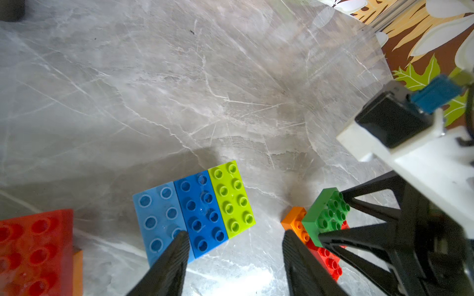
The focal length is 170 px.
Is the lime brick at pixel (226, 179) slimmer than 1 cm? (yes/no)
no
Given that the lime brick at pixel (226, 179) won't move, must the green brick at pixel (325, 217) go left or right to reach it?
left
